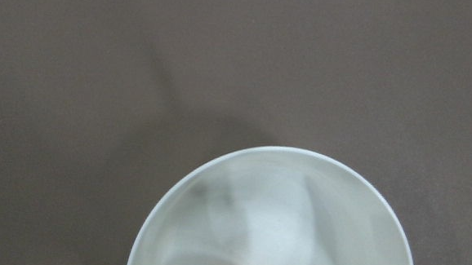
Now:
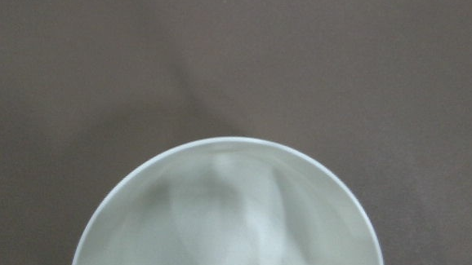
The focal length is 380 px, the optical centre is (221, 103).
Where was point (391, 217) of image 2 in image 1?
[405, 224]
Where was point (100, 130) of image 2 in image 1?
[139, 140]
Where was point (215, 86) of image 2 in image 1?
[245, 100]
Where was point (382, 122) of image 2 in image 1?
[397, 136]
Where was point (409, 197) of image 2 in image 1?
[421, 206]
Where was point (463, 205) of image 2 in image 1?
[471, 213]
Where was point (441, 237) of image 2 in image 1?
[450, 243]
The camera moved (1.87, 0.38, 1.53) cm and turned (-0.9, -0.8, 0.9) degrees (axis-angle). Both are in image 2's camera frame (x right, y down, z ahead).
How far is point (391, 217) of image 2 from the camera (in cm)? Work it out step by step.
Same point in image 1: (405, 224)
Lens distortion: small
Without the rotation = (405, 224) rotated by (0.9, 0.8, -0.9) degrees = (413, 215)
Disparity in x = 413 - 391 = 22 px
Pixels from centre = 413 - 221 = 192 px
Depth = (focal length * move right - pixels from centre * move ahead) / disparity = (380 * 1.87 - 192 * 1.53) / 22 = (710.6 - 293.76) / 22 = 416.84 / 22 = 18.9 cm
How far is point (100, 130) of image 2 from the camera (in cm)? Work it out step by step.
Same point in image 1: (139, 140)
Lens distortion: small
Without the rotation = (139, 140) rotated by (0.9, 0.8, -0.9) degrees = (145, 135)
Disparity in x = 145 - 100 = 45 px
Pixels from centre = 145 - 221 = -76 px
Depth = (focal length * move right - pixels from centre * move ahead) / disparity = (380 * 1.87 - (-76) * 1.53) / 45 = (710.6 - (-116.28)) / 45 = 826.88 / 45 = 18.4 cm
